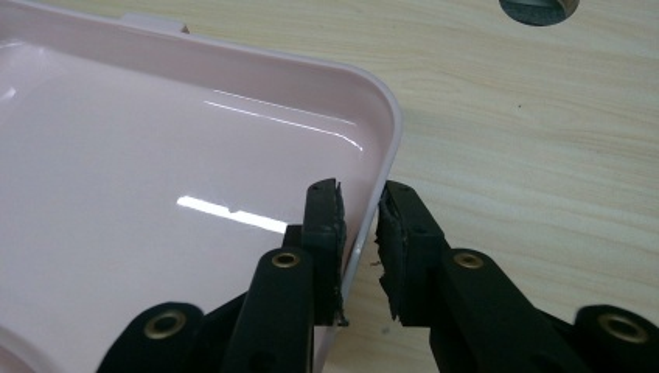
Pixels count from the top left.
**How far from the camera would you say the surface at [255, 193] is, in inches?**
The estimated depth of the surface at [255, 193] from the camera is 6.8 inches.

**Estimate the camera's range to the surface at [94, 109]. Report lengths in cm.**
In camera coordinates, the surface at [94, 109] has a depth of 20.0 centimeters.

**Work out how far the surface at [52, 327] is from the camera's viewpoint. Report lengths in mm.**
In camera coordinates, the surface at [52, 327] has a depth of 163 millimeters.

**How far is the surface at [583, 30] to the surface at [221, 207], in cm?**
The surface at [221, 207] lies at a distance from the surface at [583, 30] of about 24.9 centimeters.

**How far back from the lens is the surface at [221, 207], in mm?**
The distance between the lens and the surface at [221, 207] is 174 millimeters.

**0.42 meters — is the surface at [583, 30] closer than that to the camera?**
yep

